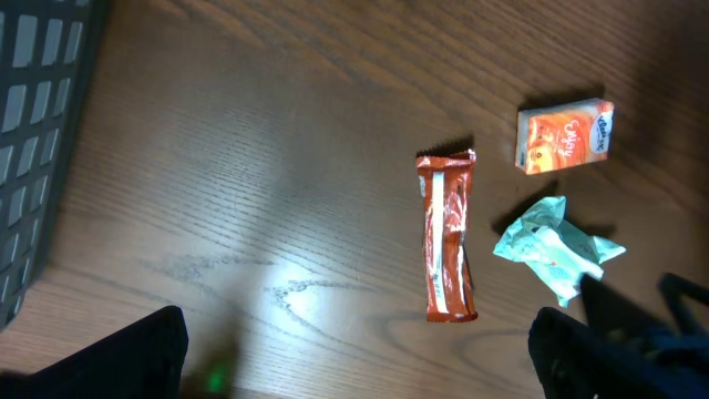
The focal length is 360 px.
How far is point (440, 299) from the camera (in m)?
0.362
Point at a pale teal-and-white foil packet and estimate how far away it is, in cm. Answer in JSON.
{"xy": [543, 242], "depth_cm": 31.7}
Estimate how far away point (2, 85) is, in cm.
19.0
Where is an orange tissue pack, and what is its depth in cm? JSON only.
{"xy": [565, 131], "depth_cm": 29.4}
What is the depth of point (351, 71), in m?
0.294
